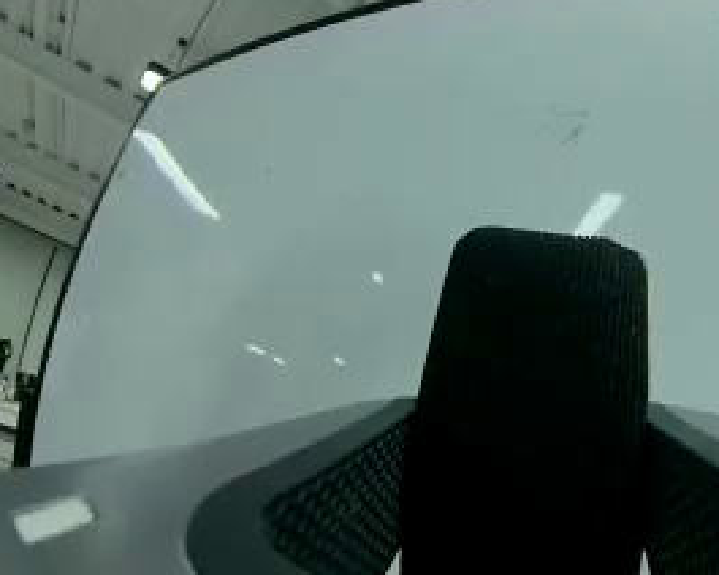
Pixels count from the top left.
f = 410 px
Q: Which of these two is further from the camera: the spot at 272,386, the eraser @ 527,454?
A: The spot at 272,386, by depth.
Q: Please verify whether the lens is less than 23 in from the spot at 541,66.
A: Yes
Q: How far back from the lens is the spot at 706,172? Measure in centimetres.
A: 20.4 cm or so.
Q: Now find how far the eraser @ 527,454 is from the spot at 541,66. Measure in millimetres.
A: approx 349 mm
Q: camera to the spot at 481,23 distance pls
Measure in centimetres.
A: That's 36.2 cm.
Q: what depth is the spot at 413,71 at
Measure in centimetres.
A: I'd say 38.7 cm.
